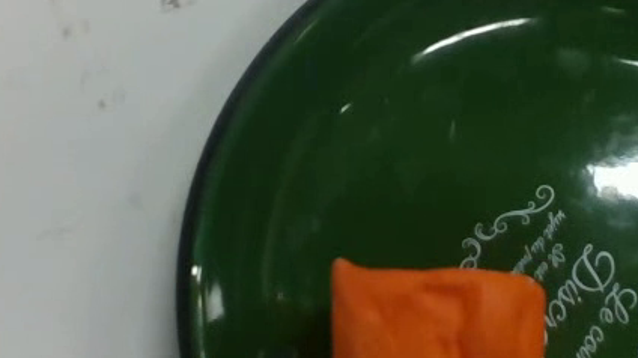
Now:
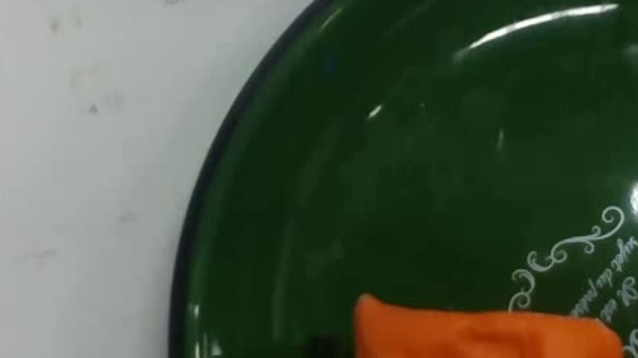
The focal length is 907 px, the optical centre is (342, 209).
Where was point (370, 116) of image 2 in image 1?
[342, 111]
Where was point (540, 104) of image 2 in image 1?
[485, 99]
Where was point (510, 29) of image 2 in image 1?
[460, 36]
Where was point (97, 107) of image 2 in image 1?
[104, 103]
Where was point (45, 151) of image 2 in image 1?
[61, 141]
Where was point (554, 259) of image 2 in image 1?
[497, 229]
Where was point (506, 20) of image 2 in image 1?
[457, 29]
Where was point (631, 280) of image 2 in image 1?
[559, 246]
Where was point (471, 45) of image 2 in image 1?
[427, 50]
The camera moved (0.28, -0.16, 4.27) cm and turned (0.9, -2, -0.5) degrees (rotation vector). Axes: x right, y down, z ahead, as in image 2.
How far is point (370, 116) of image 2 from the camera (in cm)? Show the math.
Same point in image 1: (342, 111)
Lens distortion: small
With the camera's turn undone = (342, 111) rotated by (-0.9, 2, 0.5) degrees = (374, 125)
Parallax in y = 125 - 116 = 9 px, too small to triangulate
Estimated depth ≈ 23.3 cm
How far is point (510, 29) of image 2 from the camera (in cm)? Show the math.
Same point in image 1: (460, 36)
Lens distortion: small
With the camera's turn undone = (460, 36) rotated by (-0.9, 2, 0.5) degrees = (493, 51)
Parallax in y = 51 - 29 = 22 px
Pixels from centre = 51 - 209 = -158 px
Depth = (focal length * move down - pixels from centre * move ahead) / parallax = (907 * (-0.16) - (-158) * 4.27) / 22 = (-145.12 - (-674.66)) / 22 = 529.54 / 22 = 24.1 cm
